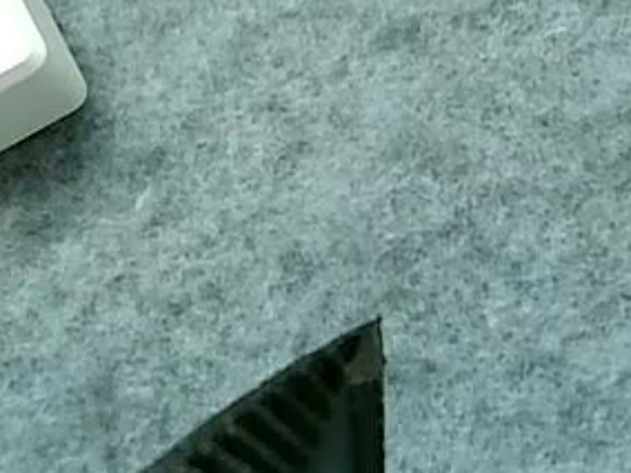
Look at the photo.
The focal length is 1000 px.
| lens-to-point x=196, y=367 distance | 173 mm. |
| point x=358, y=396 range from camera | 119 mm. |
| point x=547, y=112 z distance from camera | 171 mm. |
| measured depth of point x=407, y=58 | 178 mm. |
